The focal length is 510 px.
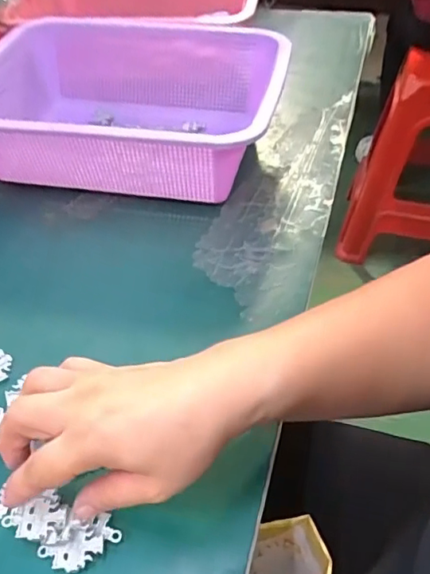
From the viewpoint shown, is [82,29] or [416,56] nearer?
[82,29]

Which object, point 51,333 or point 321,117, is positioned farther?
point 321,117

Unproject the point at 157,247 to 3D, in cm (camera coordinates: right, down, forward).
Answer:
(-5.2, -3.3, 46.9)

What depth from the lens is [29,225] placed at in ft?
1.622

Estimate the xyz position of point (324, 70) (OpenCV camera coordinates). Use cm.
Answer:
(13.7, -27.2, 75.0)

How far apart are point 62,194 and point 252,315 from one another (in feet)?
0.792

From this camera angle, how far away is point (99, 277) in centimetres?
44.5

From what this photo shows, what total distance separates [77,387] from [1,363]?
13.4 cm

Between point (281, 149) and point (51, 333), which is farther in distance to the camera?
point (281, 149)

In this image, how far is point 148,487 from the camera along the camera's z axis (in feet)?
0.792

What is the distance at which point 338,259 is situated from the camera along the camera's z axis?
5.214 ft

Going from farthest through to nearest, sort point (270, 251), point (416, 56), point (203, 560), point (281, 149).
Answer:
point (416, 56) > point (281, 149) > point (270, 251) > point (203, 560)

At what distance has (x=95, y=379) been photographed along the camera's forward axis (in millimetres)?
263

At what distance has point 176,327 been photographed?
407 mm

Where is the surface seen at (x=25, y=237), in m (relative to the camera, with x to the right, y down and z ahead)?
(-0.177, -0.045, 0.480)

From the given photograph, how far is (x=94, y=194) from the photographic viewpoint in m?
0.520

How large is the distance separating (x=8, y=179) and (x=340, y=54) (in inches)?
19.58

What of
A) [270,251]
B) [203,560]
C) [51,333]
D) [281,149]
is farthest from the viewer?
[281,149]

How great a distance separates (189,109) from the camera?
618mm

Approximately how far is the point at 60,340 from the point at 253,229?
0.200 meters

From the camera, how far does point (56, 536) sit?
0.262 metres

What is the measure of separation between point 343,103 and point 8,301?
457 mm

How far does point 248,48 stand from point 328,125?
11.9cm
